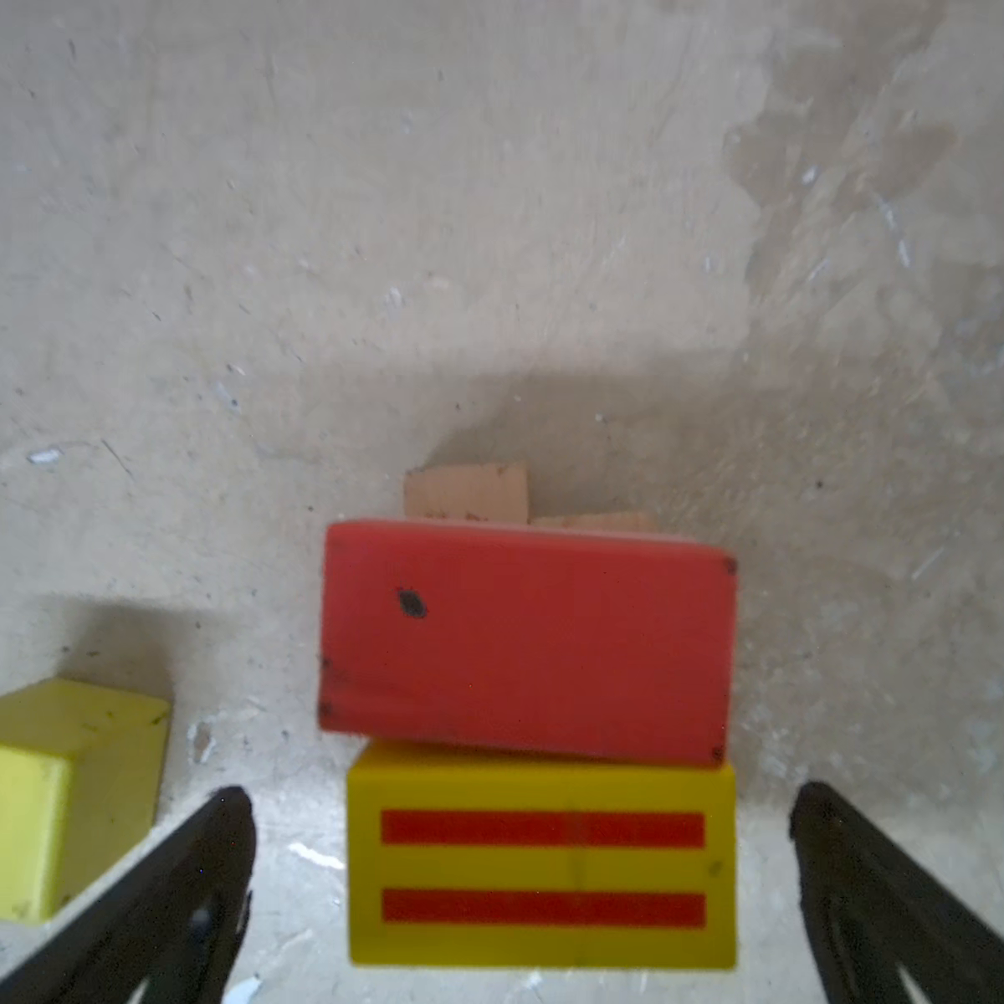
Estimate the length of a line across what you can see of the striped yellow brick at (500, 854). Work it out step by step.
Actual size ≈ 5.7 cm
Edge pixels: (347, 853), (735, 857)
Size in the image = √((735 - 347)² + (857 - 853)²) = 388 px
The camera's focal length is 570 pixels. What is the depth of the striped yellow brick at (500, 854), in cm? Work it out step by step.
Depth = focal length × actual size / size in the image = 570 × 5.7 / 388 = 8.4 cm
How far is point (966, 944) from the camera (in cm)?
6.1
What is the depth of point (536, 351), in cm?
12.5
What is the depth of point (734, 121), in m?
0.124
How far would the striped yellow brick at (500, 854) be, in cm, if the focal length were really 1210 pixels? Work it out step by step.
Depth = focal length × actual size / size in the image = 1210 × 5.7 / 388 = 17.8 cm
